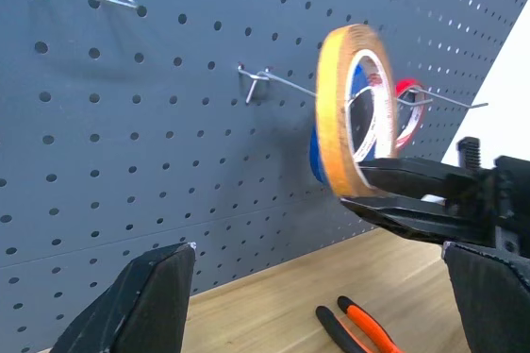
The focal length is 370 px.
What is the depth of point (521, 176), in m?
0.181
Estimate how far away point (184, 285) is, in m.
0.097
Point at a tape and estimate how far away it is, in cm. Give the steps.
Pixel: (351, 46)
Endpoints: (356, 25), (356, 195)
Size in the image = 195 - 25 = 170 px
True size ≈ 9.4 cm
Distance = focal length × true size / size in the image = 370 × 9.4 / 170 = 20.5 cm
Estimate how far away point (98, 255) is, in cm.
26.7
